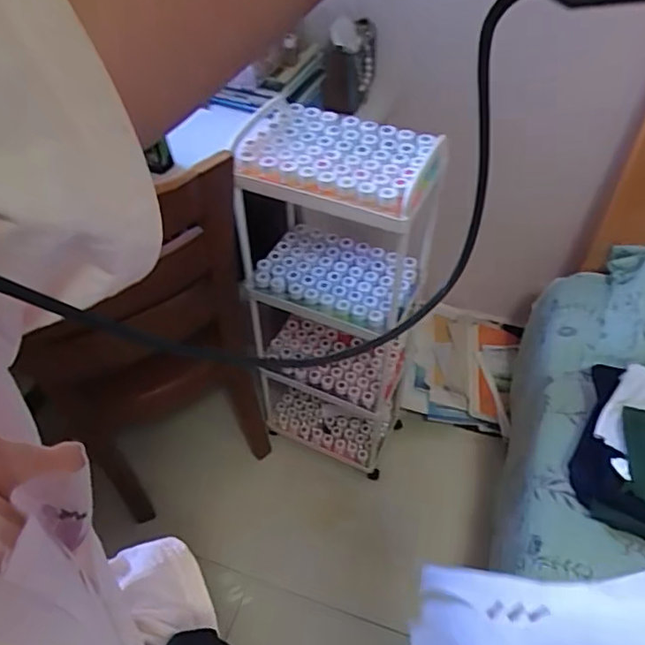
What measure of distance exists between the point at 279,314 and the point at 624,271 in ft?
2.511

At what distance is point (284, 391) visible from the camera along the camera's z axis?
150.4 centimetres

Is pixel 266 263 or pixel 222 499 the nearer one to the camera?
pixel 266 263

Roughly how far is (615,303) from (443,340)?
1.616 feet

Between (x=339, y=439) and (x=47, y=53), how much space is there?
1.326 m

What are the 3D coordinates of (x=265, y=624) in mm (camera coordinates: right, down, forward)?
(-132, 697, 1303)

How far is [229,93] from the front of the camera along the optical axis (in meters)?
1.093

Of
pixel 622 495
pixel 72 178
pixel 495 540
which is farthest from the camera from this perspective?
pixel 495 540

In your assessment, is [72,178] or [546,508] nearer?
[72,178]

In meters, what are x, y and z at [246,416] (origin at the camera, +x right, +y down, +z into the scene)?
(-0.205, 0.256, 1.541)

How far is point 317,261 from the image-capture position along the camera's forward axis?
1.110 meters

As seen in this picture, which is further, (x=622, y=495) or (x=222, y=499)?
(x=222, y=499)

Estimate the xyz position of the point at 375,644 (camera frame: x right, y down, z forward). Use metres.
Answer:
(0.116, 0.711, 1.244)

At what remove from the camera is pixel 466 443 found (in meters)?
1.538

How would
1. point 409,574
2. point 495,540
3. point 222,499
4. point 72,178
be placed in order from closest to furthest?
point 72,178 → point 495,540 → point 409,574 → point 222,499

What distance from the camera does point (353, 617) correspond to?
4.170 feet

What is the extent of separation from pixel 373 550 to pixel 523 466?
1.298 ft

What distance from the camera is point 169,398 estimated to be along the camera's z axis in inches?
46.43

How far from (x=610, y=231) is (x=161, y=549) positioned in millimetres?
1140

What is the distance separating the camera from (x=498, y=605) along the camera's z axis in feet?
2.185

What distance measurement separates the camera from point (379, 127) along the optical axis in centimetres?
90.3

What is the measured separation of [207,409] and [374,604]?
0.647 m

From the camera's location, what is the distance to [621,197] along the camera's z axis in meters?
1.178
